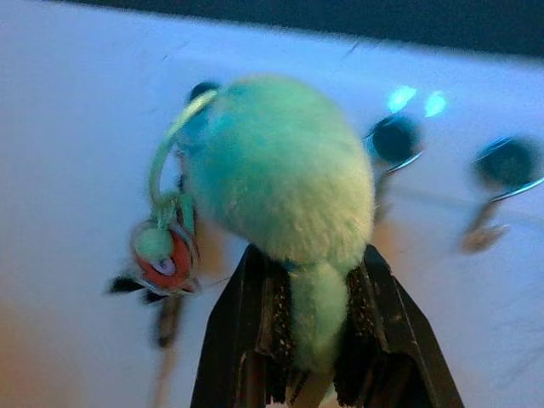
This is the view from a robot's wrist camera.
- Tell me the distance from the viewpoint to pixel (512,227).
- ~4.6 inches.
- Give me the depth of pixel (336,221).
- ~2.9 inches.
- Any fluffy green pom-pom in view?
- Yes.
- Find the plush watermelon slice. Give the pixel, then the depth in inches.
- No plush watermelon slice visible.
